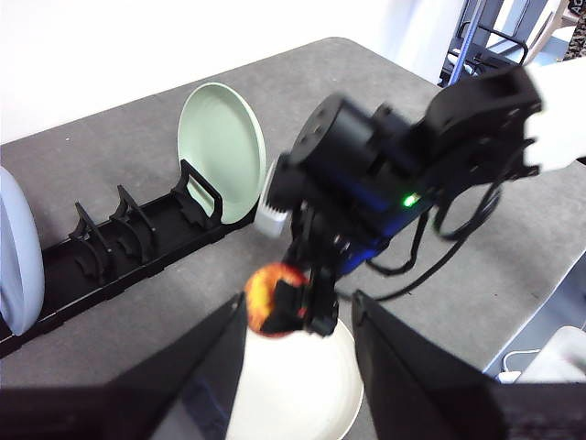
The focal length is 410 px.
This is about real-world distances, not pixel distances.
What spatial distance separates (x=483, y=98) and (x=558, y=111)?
2.18 inches

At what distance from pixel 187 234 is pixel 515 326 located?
0.482 m

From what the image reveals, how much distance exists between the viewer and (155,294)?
55.7 centimetres

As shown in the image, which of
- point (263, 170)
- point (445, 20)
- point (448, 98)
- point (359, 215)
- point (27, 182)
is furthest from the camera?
point (445, 20)

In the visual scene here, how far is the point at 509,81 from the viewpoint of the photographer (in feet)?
0.850

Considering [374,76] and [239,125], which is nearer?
[239,125]

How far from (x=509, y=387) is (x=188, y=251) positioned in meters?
0.578

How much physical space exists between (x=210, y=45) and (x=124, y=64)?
19.7 cm

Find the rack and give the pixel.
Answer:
[119,248]

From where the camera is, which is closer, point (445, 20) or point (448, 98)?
point (448, 98)

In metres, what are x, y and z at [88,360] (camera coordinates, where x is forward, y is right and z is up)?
(0.490, -0.248, -0.164)

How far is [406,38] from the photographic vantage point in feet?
4.683

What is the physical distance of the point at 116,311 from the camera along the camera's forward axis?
1.762ft

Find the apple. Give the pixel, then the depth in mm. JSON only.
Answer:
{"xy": [269, 294], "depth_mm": 353}

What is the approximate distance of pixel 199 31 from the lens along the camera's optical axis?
0.879 m

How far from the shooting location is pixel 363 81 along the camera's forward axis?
0.998 meters

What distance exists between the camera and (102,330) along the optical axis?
51.7 centimetres

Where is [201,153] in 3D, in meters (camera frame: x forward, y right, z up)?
(0.650, -0.153, 0.105)

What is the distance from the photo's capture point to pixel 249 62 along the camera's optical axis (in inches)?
40.18

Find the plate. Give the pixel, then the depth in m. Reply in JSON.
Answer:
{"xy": [302, 395], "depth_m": 0.479}
